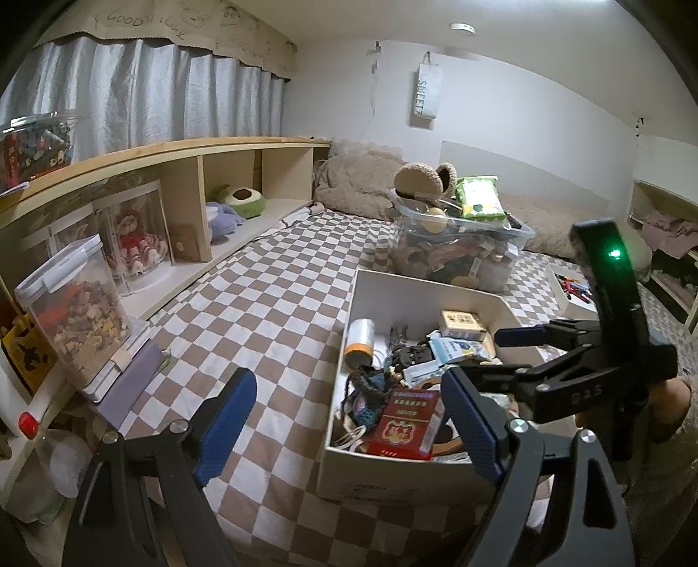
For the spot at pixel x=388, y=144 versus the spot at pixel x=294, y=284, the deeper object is the spot at pixel x=388, y=144.
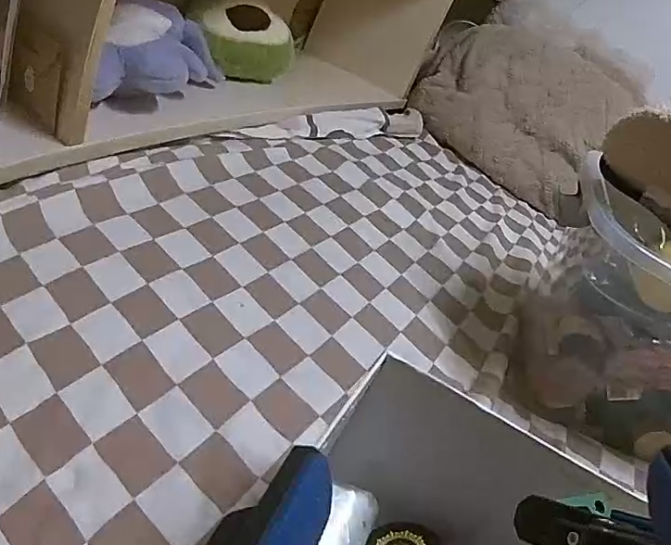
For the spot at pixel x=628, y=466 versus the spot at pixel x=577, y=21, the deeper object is the spot at pixel x=577, y=21.
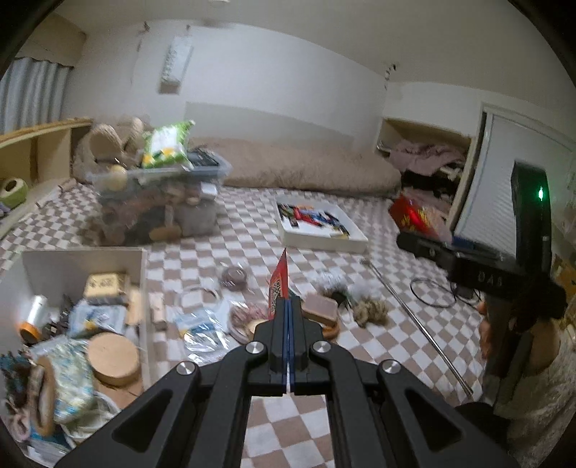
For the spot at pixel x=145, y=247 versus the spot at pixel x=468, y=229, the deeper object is the spot at pixel x=468, y=229.
